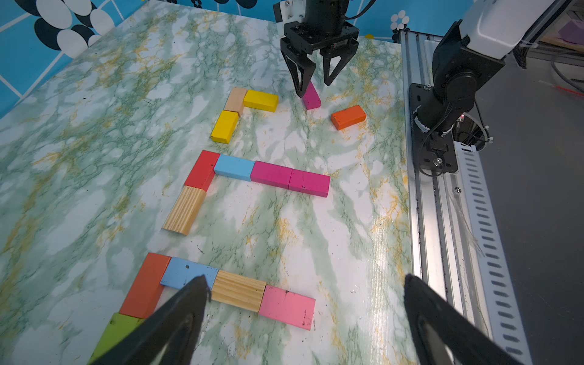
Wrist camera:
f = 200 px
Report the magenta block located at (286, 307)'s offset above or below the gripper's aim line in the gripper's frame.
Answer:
down by 14.7 cm
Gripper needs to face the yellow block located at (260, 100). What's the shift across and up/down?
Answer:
left by 7.7 cm, then up by 2.4 cm
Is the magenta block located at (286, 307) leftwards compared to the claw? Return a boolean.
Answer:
true
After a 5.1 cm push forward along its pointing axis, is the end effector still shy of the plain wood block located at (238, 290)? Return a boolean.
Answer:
true
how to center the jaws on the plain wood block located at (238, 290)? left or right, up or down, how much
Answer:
left by 7.3 cm, then down by 13.6 cm
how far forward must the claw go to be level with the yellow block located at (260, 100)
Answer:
34.1 cm
